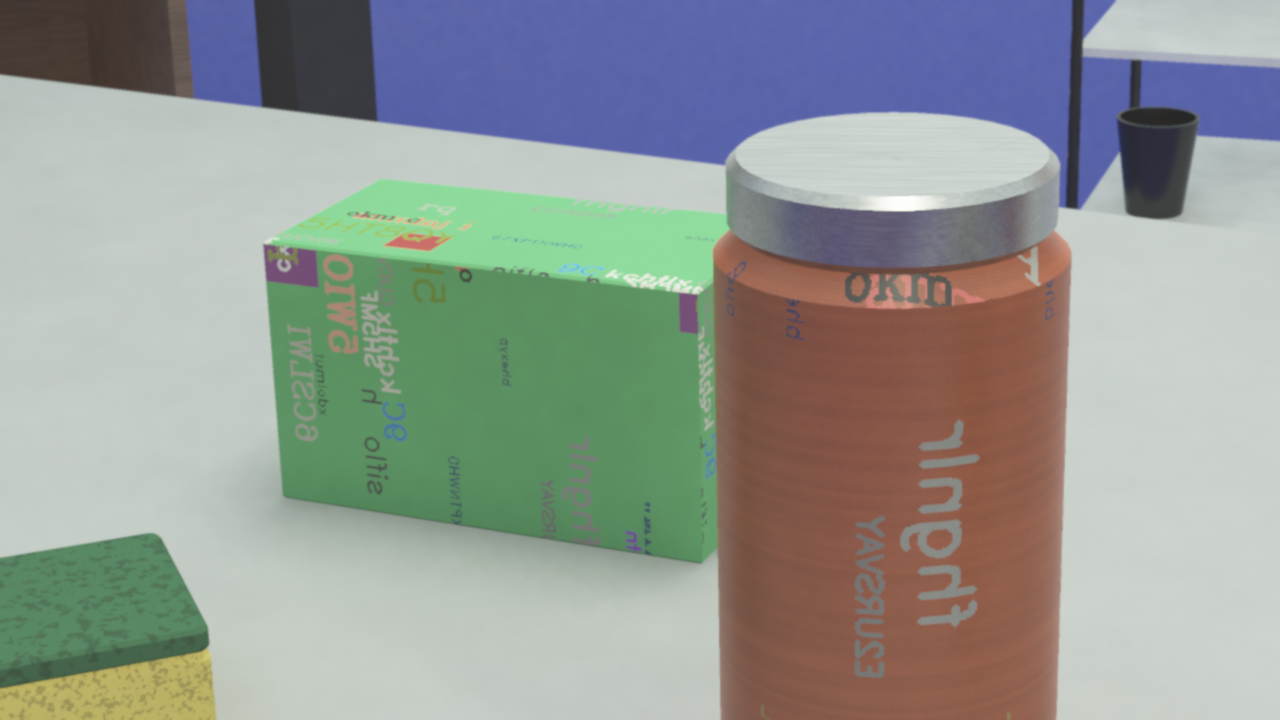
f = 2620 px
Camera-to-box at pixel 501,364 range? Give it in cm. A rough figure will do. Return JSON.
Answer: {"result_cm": 70}
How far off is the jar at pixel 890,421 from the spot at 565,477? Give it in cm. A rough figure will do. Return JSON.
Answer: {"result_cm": 22}
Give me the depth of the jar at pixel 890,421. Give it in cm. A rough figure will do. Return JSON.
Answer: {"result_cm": 49}
